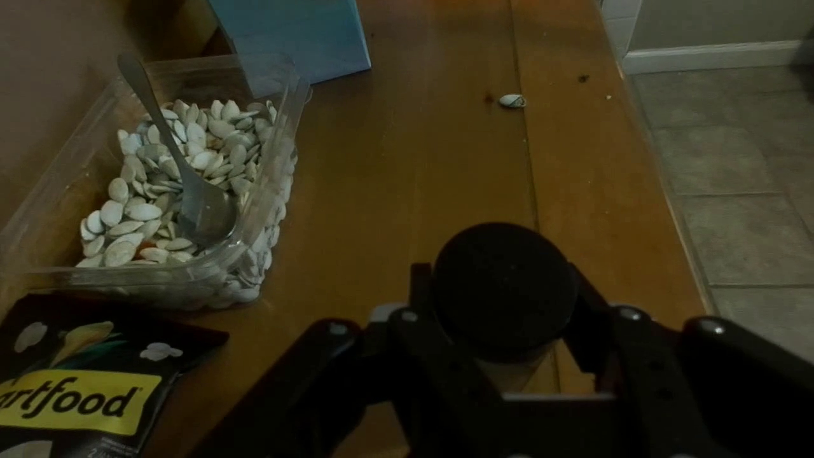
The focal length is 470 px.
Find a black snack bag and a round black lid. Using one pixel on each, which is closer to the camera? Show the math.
Black snack bag: at (76, 382), depth ≈ 21.5 cm
Round black lid: at (505, 285), depth ≈ 13.5 cm
Compare the depths: 13.5 < 21.5
Closer: round black lid
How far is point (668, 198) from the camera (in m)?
0.292
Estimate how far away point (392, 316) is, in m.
0.128
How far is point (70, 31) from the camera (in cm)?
31.6
